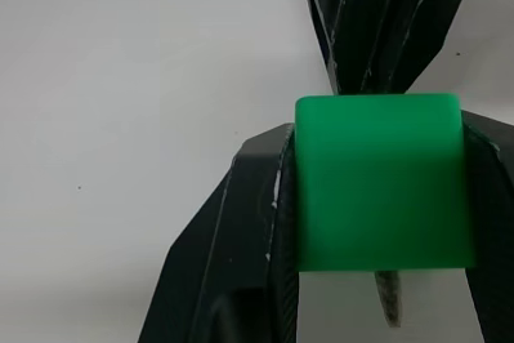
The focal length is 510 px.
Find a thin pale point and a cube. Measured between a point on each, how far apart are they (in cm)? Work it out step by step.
Thin pale point: at (388, 293), depth ≈ 8.6 cm
Cube: at (383, 178), depth ≈ 7.9 cm
Difference in the image plane ≈ 2.1 cm
Depth difference = 8.6 - 7.9 = 0.7 cm
Straight-line distance = sqrt(difference in the image plane^2 + depth difference^2) = sqrt(2.1^2 + 0.7^2) = 2.2 cm
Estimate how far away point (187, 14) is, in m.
0.120
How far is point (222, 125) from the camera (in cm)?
11.0
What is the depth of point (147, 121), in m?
0.111
